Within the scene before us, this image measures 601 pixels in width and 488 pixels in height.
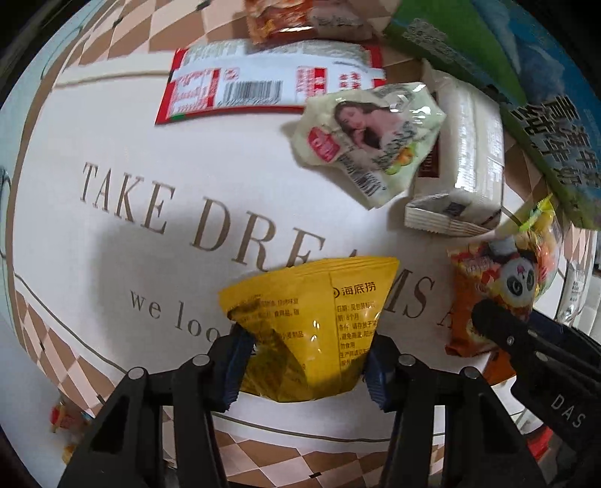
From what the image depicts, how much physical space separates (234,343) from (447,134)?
0.131m

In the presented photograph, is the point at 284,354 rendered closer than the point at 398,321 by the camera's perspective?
Yes

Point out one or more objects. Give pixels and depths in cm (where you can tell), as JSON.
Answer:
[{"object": "yellow snack packet", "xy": [312, 312], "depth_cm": 8.5}, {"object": "cream mat", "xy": [113, 169]}, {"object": "panda packet", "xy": [488, 293], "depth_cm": 8.8}, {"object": "red-and-white packet", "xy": [263, 83]}]

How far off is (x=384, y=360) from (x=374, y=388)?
1.1 cm

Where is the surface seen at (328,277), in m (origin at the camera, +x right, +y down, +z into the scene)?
(0.010, 0.009, 0.088)

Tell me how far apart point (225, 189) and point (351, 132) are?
61 mm

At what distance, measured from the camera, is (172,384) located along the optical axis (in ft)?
0.191

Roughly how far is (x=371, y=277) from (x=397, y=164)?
0.049 meters

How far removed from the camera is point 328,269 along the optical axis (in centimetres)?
9.0

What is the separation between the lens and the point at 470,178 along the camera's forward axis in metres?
0.083

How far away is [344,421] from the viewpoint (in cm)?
11.2

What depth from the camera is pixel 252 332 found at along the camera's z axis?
0.090 m

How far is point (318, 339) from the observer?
8.5cm

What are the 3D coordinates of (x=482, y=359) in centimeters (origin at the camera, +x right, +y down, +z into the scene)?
(12.4, 7.2, 10.9)

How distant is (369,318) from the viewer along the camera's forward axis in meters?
0.085

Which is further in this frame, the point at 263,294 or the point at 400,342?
the point at 400,342

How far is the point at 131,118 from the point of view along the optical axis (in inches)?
3.61
